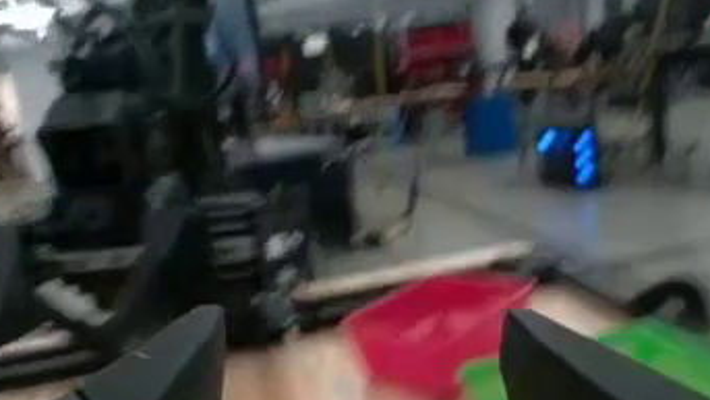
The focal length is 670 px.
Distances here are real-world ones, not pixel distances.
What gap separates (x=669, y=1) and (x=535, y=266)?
4.472 metres

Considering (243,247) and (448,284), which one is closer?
(243,247)

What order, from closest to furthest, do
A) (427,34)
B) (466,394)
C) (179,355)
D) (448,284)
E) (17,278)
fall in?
(179,355) < (17,278) < (466,394) < (448,284) < (427,34)

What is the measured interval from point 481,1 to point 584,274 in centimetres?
457.8

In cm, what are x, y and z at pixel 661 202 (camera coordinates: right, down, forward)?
(190.5, 1.6, 436.2)

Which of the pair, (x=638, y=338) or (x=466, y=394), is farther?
(x=466, y=394)

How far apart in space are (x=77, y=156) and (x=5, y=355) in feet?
1.609

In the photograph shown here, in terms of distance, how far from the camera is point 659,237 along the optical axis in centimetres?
366.2

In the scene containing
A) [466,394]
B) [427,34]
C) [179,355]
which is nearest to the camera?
[179,355]

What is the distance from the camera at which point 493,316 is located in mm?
605

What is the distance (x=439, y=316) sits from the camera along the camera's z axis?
69.1 centimetres

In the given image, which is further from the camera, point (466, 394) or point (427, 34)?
point (427, 34)

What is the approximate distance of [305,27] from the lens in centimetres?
472.7

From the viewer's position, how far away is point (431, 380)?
0.561m

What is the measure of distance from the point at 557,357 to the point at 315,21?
4.834 metres

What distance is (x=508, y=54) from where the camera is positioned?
5.146m

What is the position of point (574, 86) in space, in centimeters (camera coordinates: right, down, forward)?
(157.5, -82.2, 503.1)

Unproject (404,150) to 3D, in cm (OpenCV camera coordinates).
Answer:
(35.8, -36.8, 508.6)

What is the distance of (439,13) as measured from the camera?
4977 mm

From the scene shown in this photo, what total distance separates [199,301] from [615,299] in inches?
18.37

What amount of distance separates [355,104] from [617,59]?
1.860 metres

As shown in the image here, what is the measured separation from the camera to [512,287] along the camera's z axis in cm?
64.5

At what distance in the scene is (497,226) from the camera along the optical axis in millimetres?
4200
